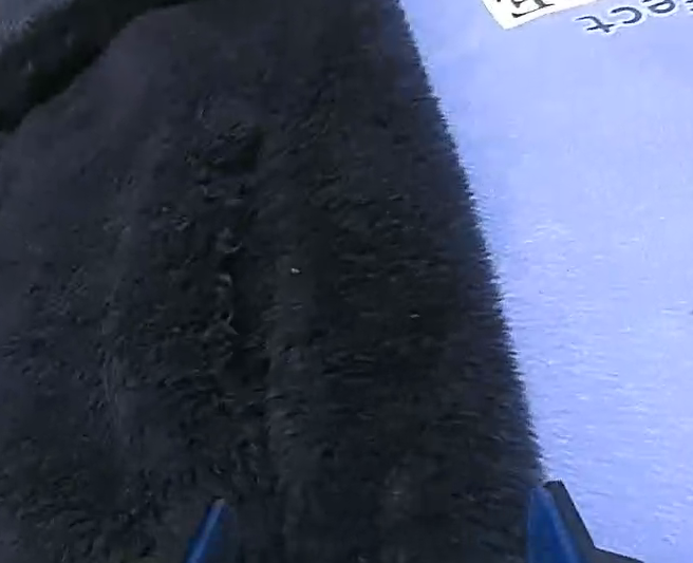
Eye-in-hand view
The estimated depth of the navy fleece garment located at 185,301 from the camera is 183 mm.
The estimated depth of the spot at 394,8 from the camera is 236 mm.
The estimated depth of the spot at 198,194 from the camera is 204 mm.
The estimated depth of the spot at 413,271 from the camera is 163 mm.
